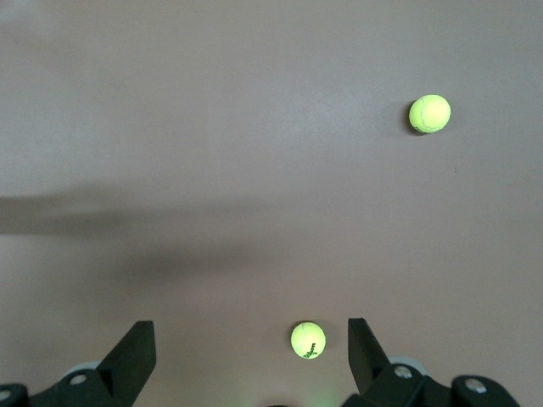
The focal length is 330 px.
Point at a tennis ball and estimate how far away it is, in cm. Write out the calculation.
Pixel: (430, 110)
Endpoints: (429, 95), (429, 132)
Span in the image = 132 - 95 = 37 px
Actual span ≈ 6.4 cm
Depth = focal length × actual span / span in the image = 330 × 6.4 / 37 = 57.1 cm
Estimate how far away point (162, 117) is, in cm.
62.1
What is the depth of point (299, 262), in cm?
66.8
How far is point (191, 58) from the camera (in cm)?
60.3
